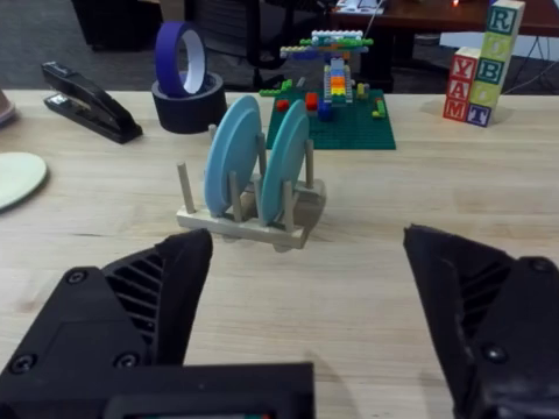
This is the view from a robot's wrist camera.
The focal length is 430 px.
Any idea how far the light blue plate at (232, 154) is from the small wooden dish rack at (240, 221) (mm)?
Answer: 70 mm.
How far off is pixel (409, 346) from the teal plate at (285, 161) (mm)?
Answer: 171 mm.
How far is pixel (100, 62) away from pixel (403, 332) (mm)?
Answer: 3379 mm.
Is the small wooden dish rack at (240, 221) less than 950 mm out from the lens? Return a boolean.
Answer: True
